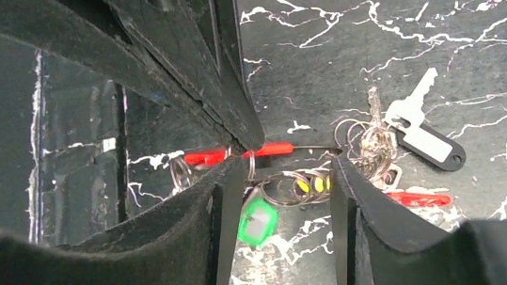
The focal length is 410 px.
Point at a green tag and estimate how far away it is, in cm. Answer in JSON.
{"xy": [259, 214], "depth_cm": 27.8}
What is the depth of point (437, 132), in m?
0.277
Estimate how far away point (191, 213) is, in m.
0.089
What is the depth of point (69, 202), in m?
0.304
